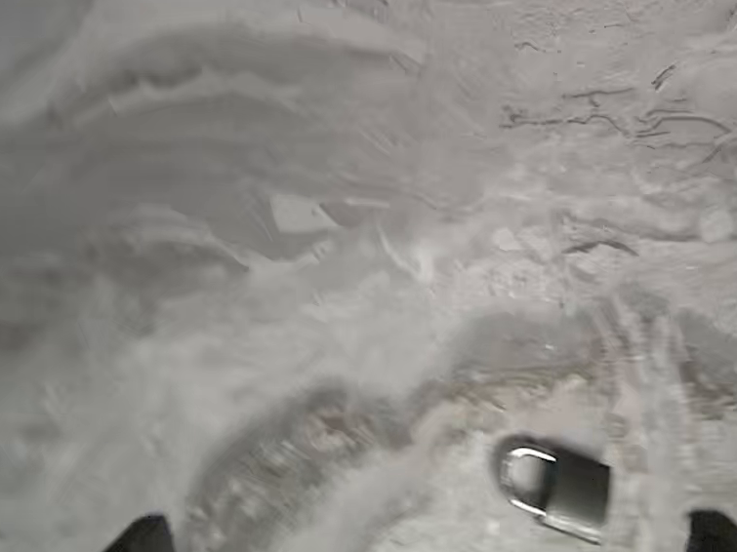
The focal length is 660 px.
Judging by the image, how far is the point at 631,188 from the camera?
357 mm

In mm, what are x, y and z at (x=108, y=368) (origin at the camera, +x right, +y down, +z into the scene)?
(-117, 37, 324)

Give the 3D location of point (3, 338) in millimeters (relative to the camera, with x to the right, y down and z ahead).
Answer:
(-165, 24, 327)

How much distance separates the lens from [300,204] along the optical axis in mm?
349

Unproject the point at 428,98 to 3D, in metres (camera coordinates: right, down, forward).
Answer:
(0.036, -0.098, 0.369)

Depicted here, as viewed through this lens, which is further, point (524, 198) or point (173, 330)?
point (524, 198)

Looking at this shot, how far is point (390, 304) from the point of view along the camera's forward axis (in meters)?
0.336

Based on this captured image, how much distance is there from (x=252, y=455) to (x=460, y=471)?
0.311 ft

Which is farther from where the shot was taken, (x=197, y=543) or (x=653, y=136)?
(x=653, y=136)

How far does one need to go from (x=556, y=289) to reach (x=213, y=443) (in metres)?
0.180

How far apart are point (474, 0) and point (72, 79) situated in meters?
0.236

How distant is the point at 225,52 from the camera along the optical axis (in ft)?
1.223

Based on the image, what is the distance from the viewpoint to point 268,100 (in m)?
0.365

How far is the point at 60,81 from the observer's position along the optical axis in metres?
0.364

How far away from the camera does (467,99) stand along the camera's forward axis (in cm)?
36.9

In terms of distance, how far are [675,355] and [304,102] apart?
0.237 m

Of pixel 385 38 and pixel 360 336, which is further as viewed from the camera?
pixel 385 38

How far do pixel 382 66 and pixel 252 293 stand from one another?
0.468 ft

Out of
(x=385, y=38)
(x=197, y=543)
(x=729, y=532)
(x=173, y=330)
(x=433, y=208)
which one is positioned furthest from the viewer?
(x=385, y=38)

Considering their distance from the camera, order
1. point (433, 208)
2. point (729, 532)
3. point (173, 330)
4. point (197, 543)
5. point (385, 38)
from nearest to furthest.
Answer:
point (729, 532) < point (197, 543) < point (173, 330) < point (433, 208) < point (385, 38)

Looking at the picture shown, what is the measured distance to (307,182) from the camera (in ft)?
1.157

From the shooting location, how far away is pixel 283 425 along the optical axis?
31.9 cm

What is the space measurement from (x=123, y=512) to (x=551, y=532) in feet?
0.614
